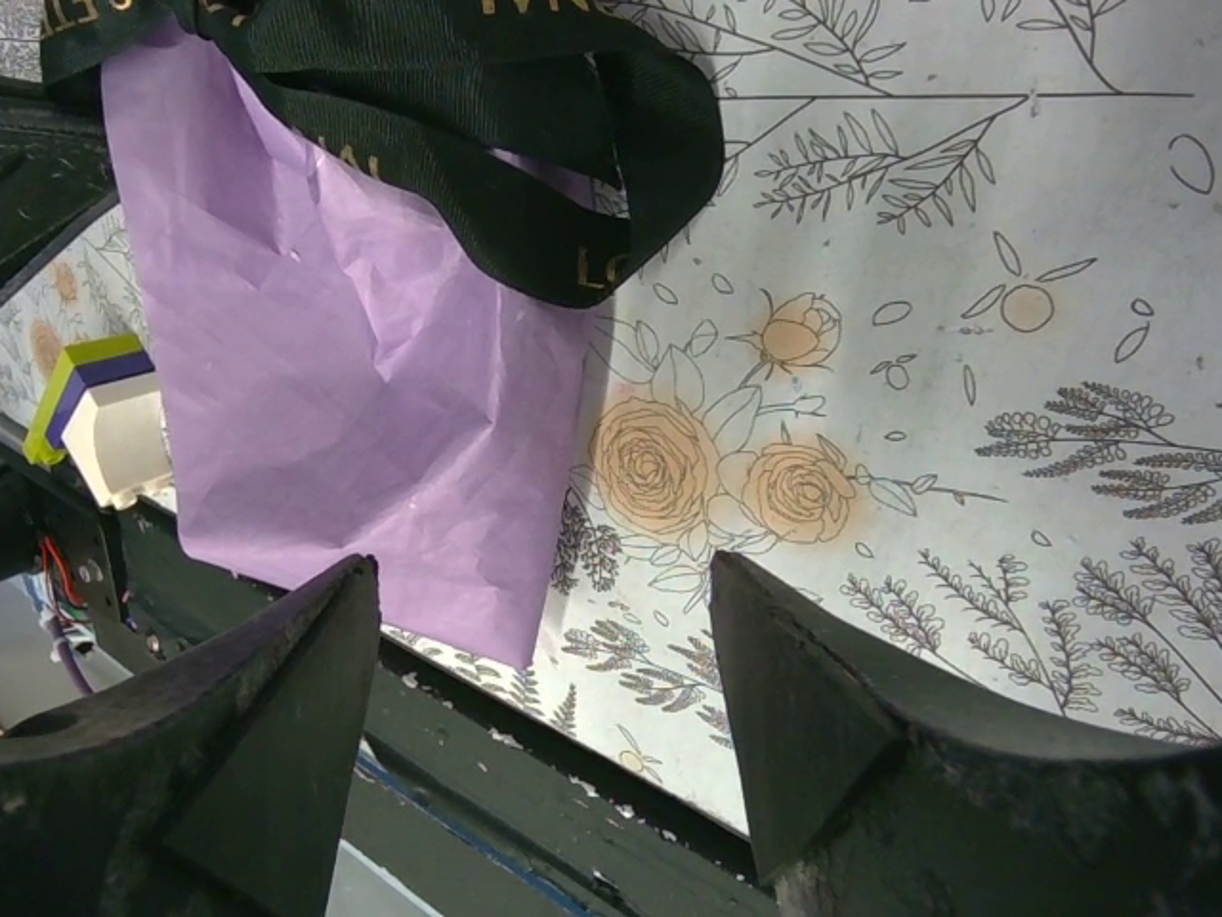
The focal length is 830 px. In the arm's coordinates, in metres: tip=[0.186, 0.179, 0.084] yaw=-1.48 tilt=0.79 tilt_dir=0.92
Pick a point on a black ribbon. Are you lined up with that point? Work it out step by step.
Black ribbon: pixel (419, 85)
Where the gripper would land if lowered vertically: (735, 445)
Gap right in the image ≈ -0.052 m
Gap up in the image ≈ 0.083 m
Image right, in the arm's axes = (cos(yaw), sin(yaw)) = (cos(-1.48), sin(-1.48)) = (0.091, -0.996)
Image up, in the arm's axes = (-sin(yaw), cos(yaw)) = (0.996, 0.091)
Move = gap right × image right + gap up × image up = -0.052 × (0.091, -0.996) + 0.083 × (0.996, 0.091) = (0.078, 0.059) m
Goal = tip + move = (0.186, 0.179) + (0.078, 0.059) = (0.264, 0.238) m
Length of the move = √(0.078² + 0.059²) = 0.098 m
Lined up (within 0.02 m)? 0.098 ≥ 0.02, so no
